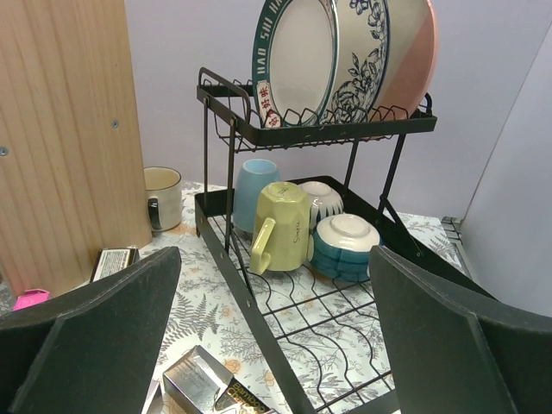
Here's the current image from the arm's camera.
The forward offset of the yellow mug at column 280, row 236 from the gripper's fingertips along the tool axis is 186 mm.
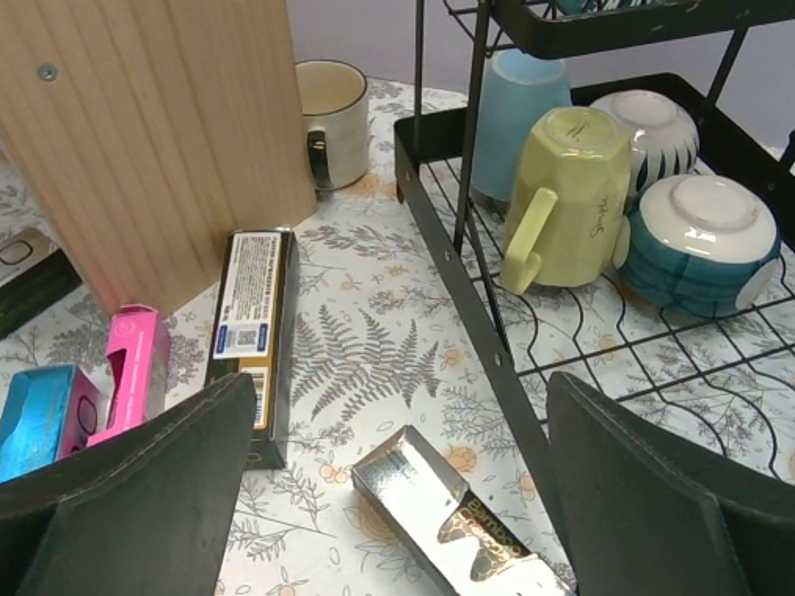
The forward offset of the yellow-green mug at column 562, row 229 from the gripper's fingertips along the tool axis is 228 mm.
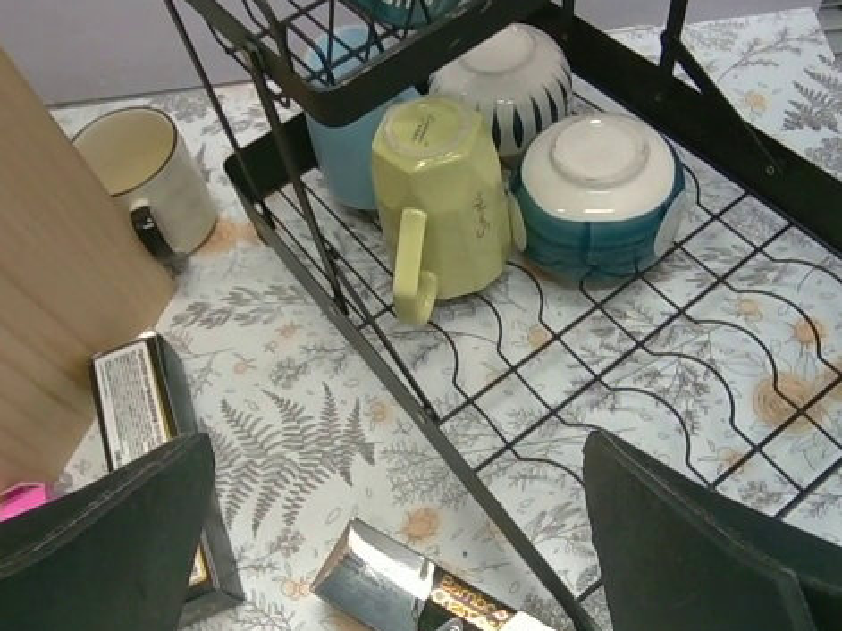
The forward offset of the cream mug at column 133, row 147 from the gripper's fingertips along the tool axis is 363 mm.
